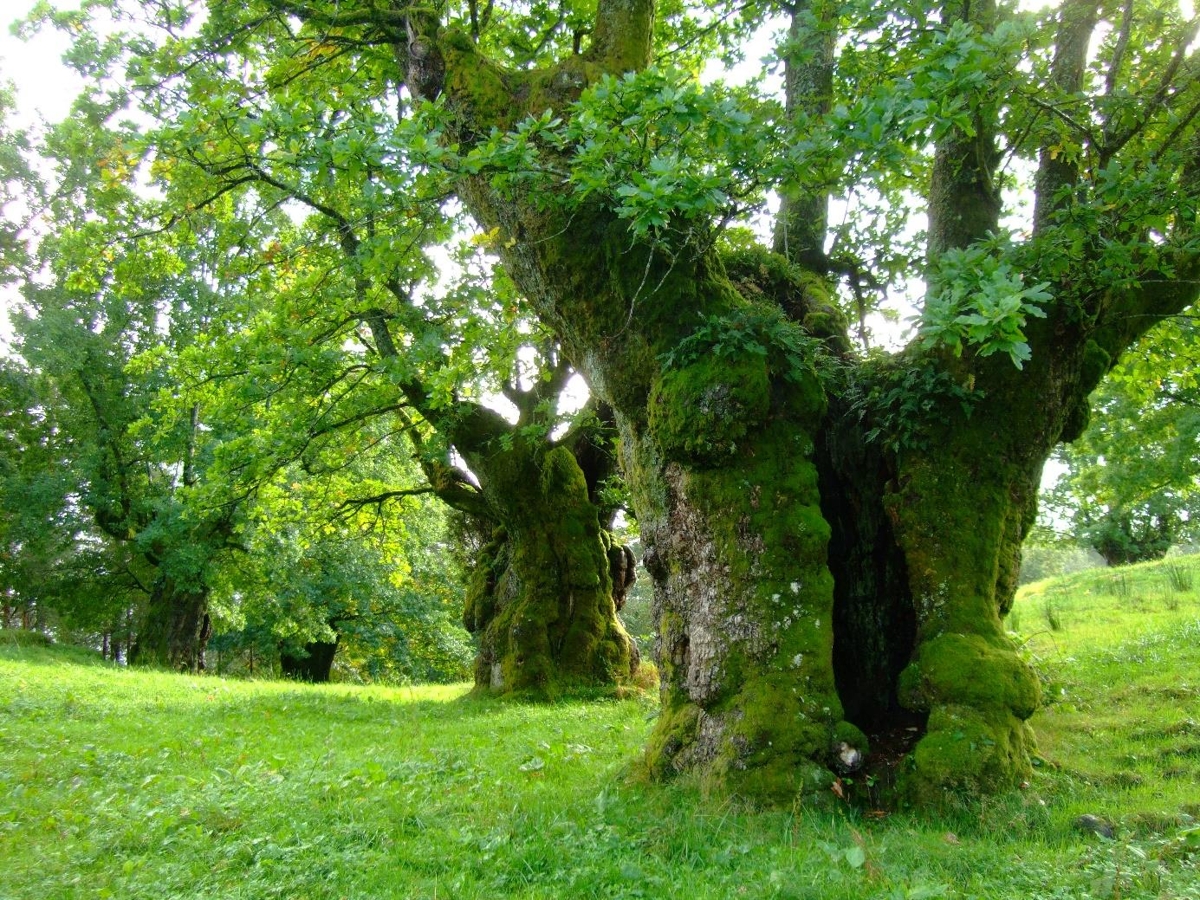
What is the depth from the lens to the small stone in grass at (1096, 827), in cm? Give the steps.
Edge pixels: (1073, 820), (1114, 829)
True span across the line of sight ~ 23.7 cm
Apparent span = sqrt((1114 - 1073)**2 + (829 - 820)**2) = 42 px
Focal length ~ 770 px
Depth = focal length * true span / apparent span = 770 * 23.7 / 42 = 434.5 cm
